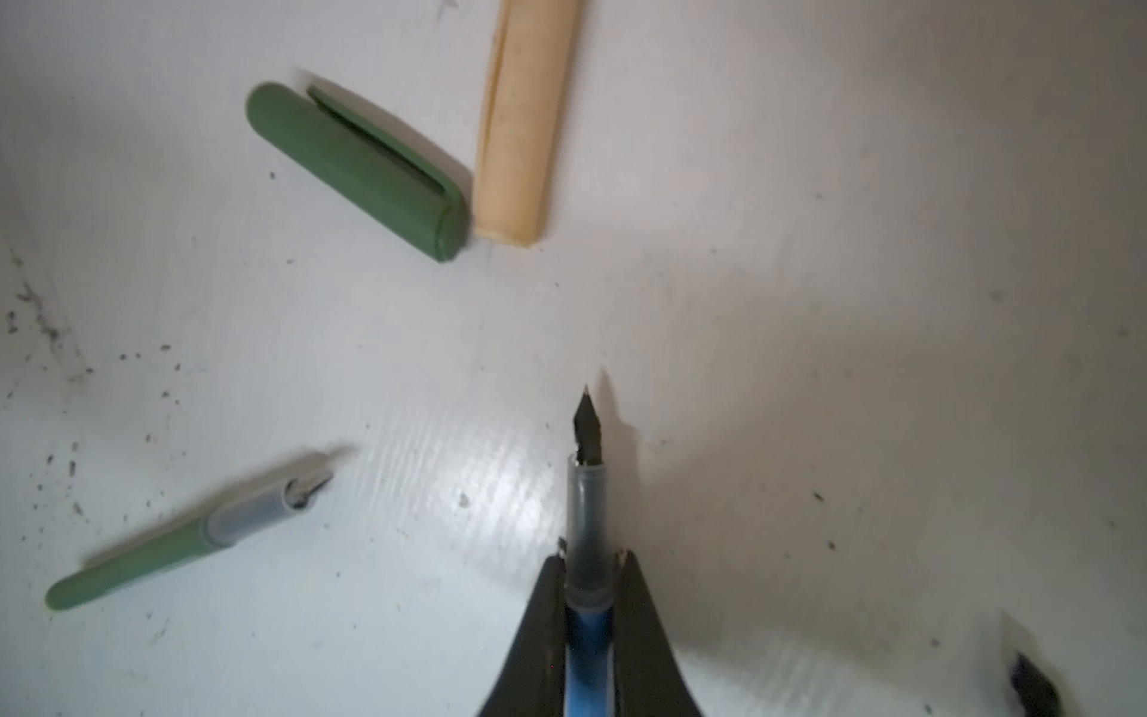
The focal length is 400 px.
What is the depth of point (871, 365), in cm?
8.2
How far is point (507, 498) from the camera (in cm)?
10.1
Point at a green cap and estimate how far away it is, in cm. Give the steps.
Pixel: (348, 153)
Endpoints: (256, 87), (465, 235)
Apparent size = √((465 − 256)² + (235 − 87)²) = 256 px
Physical size ≈ 5.7 cm
Depth = focal length × physical size ÷ apparent size = 400 × 5.7 ÷ 256 = 8.9 cm
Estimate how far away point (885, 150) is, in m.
0.078
